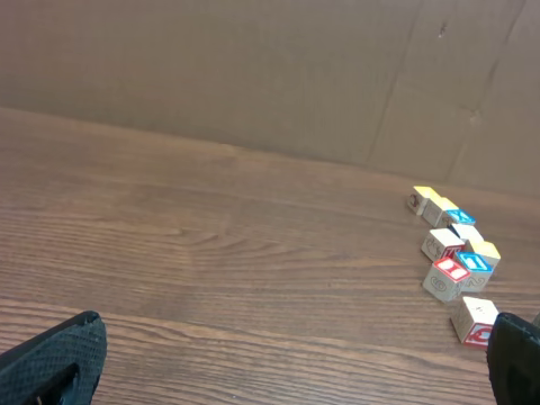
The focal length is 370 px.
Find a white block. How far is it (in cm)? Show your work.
Location: (474, 315)
Edges: (464, 344), (479, 299)
Apparent size = √((479 - 464)² + (344 - 299)²) = 47 px
Physical size ≈ 4.2 cm
Distance = focal length · physical size / apparent size = 370 · 4.2 / 47 = 33.1 cm
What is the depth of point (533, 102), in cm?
57.4
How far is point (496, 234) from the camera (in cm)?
51.3
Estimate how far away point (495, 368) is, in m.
0.085
